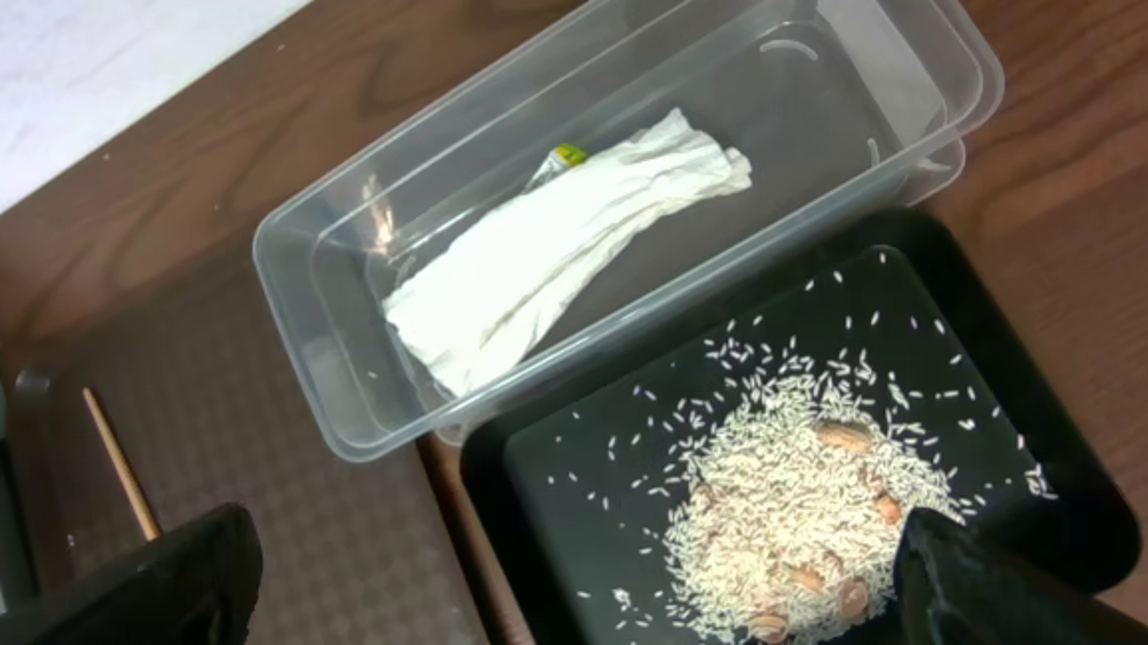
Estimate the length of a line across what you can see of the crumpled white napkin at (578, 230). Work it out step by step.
Physical span ≈ 19.6 cm
Opposite edges: (414, 357), (704, 133)
Apparent span = √((704 − 414)² + (357 − 133)²) = 366 px
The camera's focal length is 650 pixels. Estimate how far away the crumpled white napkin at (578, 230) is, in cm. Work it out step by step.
Depth = focal length × physical span ÷ apparent span = 650 × 19.6 ÷ 366 = 34.8 cm
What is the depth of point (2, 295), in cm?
49.5
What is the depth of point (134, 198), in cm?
47.0
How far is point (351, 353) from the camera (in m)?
0.332
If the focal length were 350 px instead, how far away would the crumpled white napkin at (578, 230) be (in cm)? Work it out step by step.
Depth = focal length × physical span ÷ apparent span = 350 × 19.6 ÷ 366 = 18.7 cm
